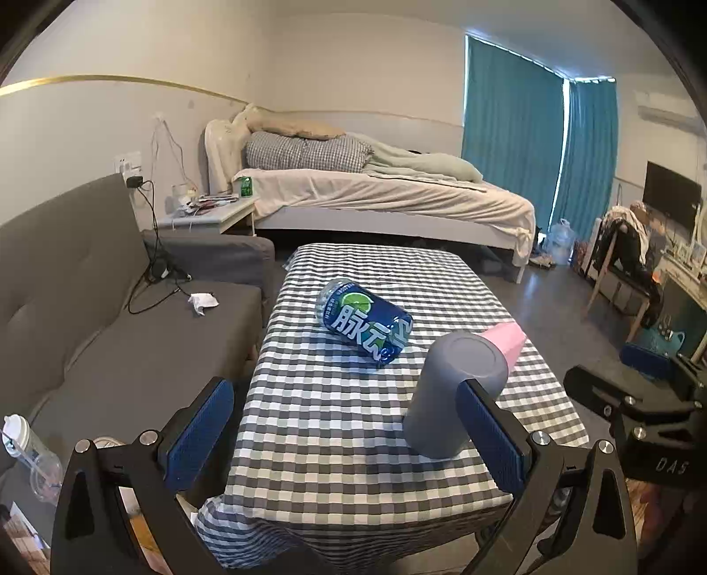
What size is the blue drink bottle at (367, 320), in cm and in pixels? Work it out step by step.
True size: about 12.2 cm
Edge pixels: (322, 289), (404, 346)
Size in the image = sqrt((404 - 322)^2 + (346 - 289)^2) = 100 px
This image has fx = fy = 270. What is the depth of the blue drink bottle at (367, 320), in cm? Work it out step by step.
Depth = focal length * true size / size in the image = 270 * 12.2 / 100 = 32.9 cm
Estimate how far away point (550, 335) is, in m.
1.189
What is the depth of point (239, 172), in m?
1.475
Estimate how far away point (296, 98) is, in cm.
232.6
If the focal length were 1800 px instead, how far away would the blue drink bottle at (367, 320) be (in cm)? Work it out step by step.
Depth = focal length * true size / size in the image = 1800 * 12.2 / 100 = 219.6 cm
